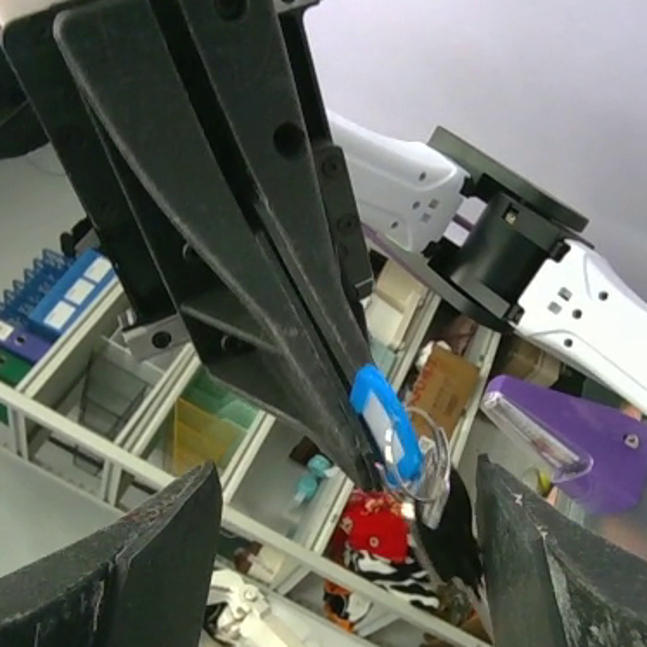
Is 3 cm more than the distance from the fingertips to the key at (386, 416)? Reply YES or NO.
YES
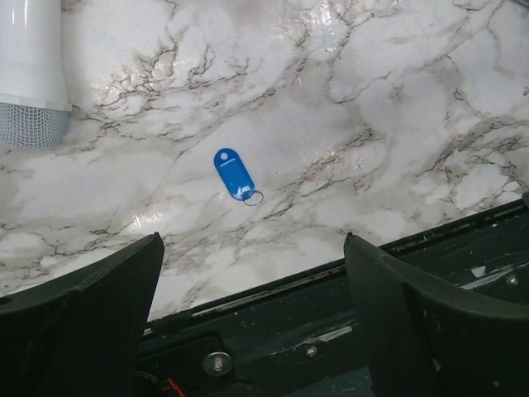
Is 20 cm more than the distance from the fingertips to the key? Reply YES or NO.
YES
